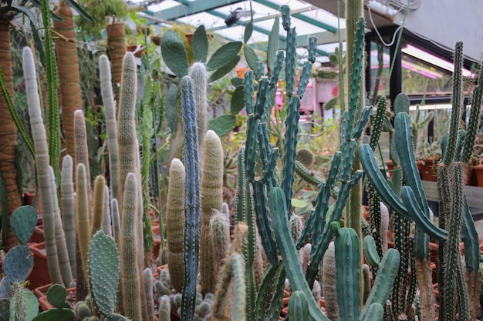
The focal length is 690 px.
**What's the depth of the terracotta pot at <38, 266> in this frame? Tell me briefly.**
The terracotta pot at <38, 266> sits 3.06 m from the camera.

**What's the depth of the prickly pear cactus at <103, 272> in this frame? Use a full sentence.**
The prickly pear cactus at <103, 272> sits 2.13 m from the camera.

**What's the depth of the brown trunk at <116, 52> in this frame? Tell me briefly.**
The brown trunk at <116, 52> sits 3.56 m from the camera.

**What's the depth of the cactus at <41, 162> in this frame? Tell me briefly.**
The cactus at <41, 162> sits 2.64 m from the camera.

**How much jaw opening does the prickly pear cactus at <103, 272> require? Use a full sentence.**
For the prickly pear cactus at <103, 272>, the width is 0.09 m.

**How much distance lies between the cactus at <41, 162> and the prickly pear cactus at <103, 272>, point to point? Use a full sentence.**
The vector from the cactus at <41, 162> to the prickly pear cactus at <103, 272> has a length of 0.70 m.

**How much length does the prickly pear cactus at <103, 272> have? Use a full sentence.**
The estimated length of the prickly pear cactus at <103, 272> is 0.26 m.

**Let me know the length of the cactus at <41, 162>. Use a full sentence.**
In the real world, the longest dimension of the cactus at <41, 162> is about 0.92 m.

